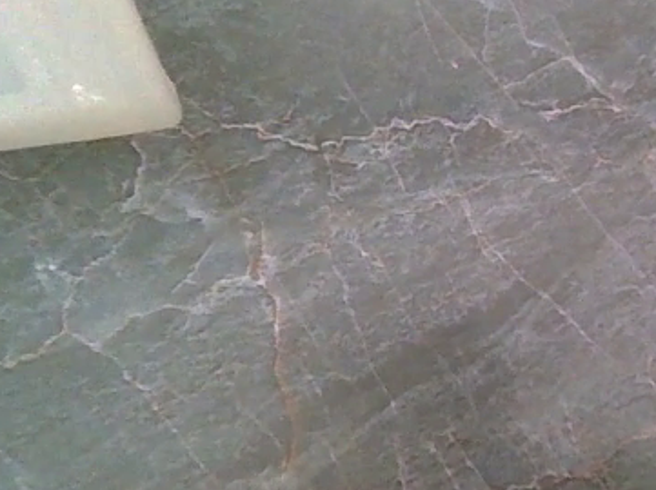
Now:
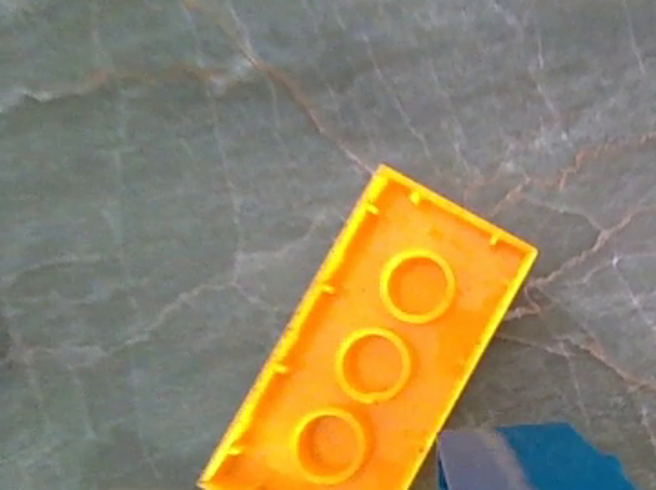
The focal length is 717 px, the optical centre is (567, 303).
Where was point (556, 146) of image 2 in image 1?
out of view
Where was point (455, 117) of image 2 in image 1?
out of view
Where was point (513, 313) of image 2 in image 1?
out of view
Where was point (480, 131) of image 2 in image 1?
out of view
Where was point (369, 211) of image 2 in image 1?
out of view
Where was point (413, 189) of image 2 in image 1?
out of view
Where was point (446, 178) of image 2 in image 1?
out of view
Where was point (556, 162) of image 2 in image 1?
out of view
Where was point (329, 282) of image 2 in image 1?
out of view
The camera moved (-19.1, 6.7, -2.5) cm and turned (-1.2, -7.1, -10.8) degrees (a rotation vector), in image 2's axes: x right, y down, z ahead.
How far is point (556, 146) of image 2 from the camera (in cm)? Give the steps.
Same point in image 1: out of view, so can't triangulate
Estimated depth ≈ 14.2 cm
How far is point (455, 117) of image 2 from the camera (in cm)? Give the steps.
Same point in image 1: out of view, so can't triangulate
Estimated depth ≈ 14.1 cm
